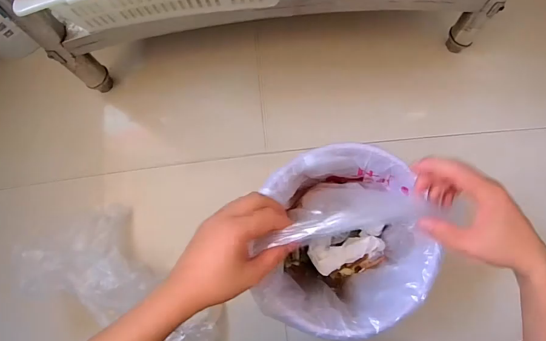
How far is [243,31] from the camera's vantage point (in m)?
0.66

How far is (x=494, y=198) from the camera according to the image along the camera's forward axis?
0.27 metres

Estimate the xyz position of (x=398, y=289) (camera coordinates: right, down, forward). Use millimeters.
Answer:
(140, 133, 387)

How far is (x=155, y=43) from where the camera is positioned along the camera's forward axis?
66.7cm

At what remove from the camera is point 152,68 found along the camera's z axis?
0.68 metres

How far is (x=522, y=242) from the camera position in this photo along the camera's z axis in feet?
0.86

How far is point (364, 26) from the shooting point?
667mm

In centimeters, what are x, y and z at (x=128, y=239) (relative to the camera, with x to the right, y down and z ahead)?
(-25.0, 11.7, 59.9)

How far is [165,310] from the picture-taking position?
0.936 ft

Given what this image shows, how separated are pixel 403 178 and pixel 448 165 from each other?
0.12 m

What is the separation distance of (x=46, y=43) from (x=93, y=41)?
7.7 cm

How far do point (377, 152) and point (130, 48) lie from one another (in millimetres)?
523

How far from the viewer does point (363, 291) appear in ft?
1.38

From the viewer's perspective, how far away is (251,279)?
12.22 inches

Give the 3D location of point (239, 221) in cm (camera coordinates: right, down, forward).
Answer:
(-2.8, 4.4, 31.5)
